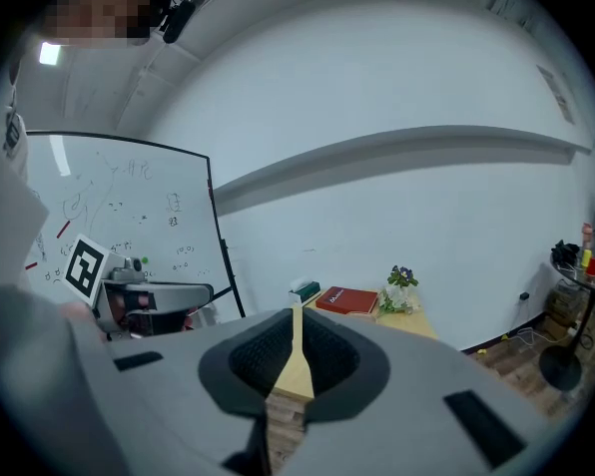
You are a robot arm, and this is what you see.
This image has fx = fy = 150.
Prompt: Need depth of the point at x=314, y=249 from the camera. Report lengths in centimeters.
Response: 85.0

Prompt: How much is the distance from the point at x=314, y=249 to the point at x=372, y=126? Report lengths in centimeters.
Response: 67.9

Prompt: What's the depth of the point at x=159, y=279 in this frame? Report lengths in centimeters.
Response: 51.5

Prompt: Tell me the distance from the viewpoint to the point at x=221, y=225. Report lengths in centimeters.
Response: 108.6

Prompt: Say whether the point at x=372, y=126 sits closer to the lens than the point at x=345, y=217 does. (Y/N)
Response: Y

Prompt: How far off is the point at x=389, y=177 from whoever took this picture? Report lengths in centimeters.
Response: 65.1

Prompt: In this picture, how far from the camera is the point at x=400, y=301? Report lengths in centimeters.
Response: 48.9

